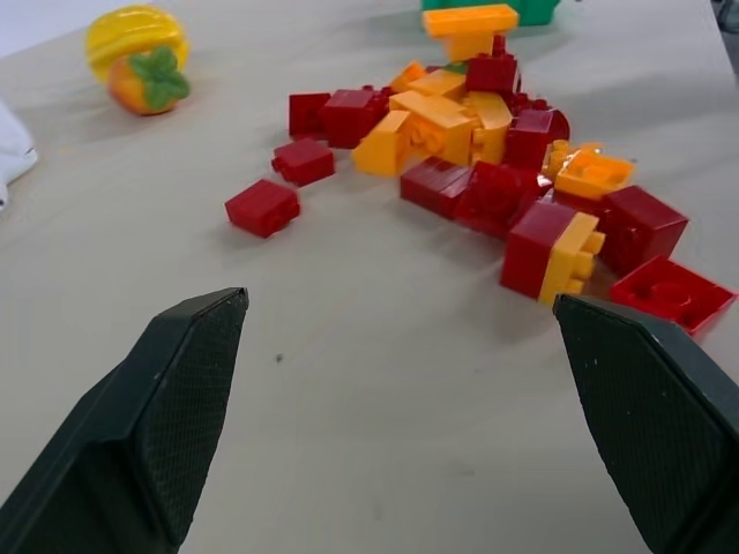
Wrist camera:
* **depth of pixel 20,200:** 300 millimeters.
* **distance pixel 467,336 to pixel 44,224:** 261 millimeters.
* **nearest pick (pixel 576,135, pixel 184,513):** Pixel 184,513.
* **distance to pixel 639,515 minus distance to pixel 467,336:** -115 millimeters.
